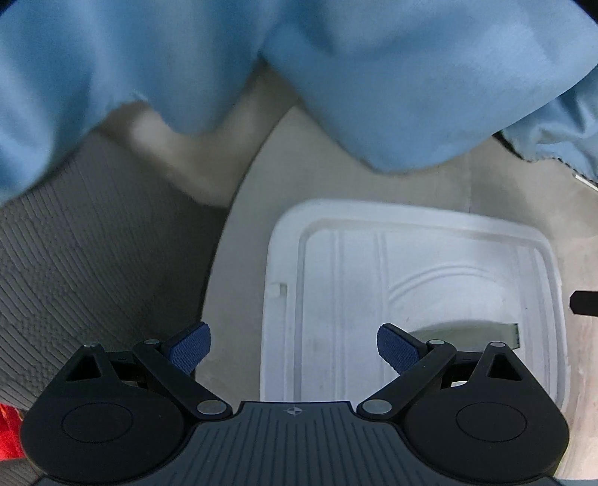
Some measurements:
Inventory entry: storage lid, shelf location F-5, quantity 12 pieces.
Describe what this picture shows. A black two-fingered gripper is held over a white plastic item on a pale surface with a curved edge, with blue fabric along the top and grey textured material on the left.
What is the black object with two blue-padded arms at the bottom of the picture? A gripper
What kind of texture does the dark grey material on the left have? Fine raised lines
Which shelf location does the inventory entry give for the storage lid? F-5
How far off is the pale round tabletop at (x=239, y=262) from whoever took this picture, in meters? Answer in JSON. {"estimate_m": 0.209}
